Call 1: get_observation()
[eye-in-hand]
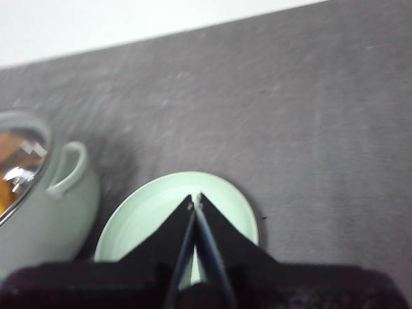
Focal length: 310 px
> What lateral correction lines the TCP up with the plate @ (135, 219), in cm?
8.2 cm to the left
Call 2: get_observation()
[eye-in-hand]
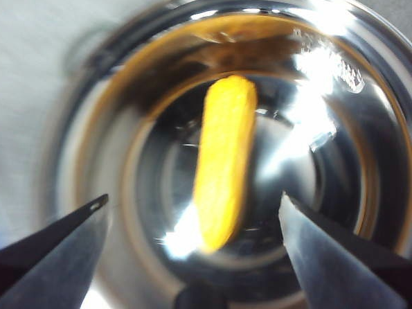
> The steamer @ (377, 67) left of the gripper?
no
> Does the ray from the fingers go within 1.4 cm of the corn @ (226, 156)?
no
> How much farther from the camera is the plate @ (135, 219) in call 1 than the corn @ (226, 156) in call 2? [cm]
20.0 cm
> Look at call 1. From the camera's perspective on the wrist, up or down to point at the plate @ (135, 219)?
down
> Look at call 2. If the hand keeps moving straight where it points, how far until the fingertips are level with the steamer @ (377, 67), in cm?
7.4 cm
